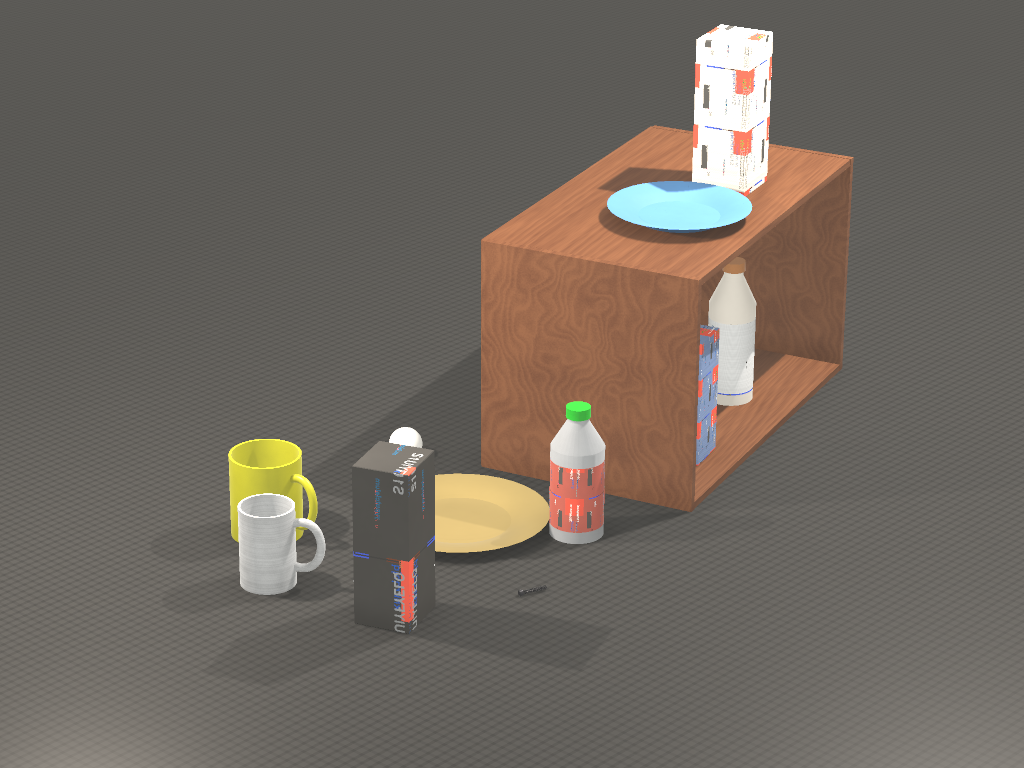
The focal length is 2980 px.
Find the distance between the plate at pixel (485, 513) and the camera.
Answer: 12.0 ft
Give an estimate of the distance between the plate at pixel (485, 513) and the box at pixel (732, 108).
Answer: 2.0 ft
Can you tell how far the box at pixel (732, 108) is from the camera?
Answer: 12.5 ft
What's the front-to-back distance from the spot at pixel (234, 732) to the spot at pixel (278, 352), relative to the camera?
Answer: 3.2 ft
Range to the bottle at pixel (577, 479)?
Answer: 11.7 ft
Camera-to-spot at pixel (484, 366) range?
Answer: 12.3 ft
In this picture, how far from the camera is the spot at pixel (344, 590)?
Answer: 11.4 ft
